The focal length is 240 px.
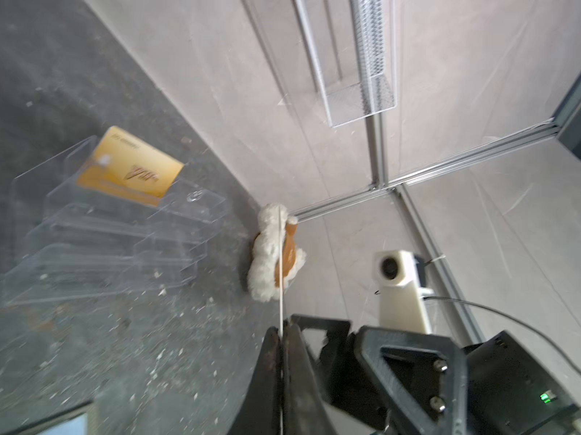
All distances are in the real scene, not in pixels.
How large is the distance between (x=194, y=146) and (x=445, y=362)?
1.744 ft

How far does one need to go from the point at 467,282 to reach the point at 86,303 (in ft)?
2.76

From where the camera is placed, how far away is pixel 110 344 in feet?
0.83

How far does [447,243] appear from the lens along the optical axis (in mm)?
765

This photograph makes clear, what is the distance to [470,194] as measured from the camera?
806 millimetres

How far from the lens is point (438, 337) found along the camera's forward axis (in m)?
0.16

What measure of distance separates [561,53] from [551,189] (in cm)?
34.9

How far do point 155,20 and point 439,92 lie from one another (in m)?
0.64

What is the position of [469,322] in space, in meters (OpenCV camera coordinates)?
(0.463, 0.253, 0.657)

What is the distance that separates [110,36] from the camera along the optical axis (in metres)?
0.37

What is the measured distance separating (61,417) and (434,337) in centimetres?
29.6

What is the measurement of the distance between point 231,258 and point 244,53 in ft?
1.30

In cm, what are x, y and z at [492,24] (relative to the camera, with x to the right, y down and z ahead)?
(41.5, -37.3, 50.0)

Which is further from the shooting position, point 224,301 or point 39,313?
point 224,301

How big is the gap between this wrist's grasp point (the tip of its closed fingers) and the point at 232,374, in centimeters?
41.0

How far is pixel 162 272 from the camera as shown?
0.35 metres

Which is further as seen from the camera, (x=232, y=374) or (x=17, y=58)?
(x=232, y=374)

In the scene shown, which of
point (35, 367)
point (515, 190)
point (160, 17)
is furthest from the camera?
point (515, 190)

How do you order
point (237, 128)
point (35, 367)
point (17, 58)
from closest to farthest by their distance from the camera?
point (35, 367)
point (17, 58)
point (237, 128)

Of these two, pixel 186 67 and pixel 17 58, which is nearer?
pixel 17 58

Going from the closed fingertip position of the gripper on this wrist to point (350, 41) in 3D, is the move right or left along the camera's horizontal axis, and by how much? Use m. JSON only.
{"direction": "right", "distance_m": 0.122}

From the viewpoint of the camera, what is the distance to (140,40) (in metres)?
0.41

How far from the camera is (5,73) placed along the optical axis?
225 millimetres

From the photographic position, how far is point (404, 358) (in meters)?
0.16

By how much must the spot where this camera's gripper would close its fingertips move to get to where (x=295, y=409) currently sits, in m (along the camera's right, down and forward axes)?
(0.004, -0.002, -0.035)

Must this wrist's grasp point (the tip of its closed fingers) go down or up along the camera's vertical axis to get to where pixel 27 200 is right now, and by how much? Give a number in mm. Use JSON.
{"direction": "up", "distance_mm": 61}

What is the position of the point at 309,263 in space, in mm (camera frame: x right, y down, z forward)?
(66, 153, 892)
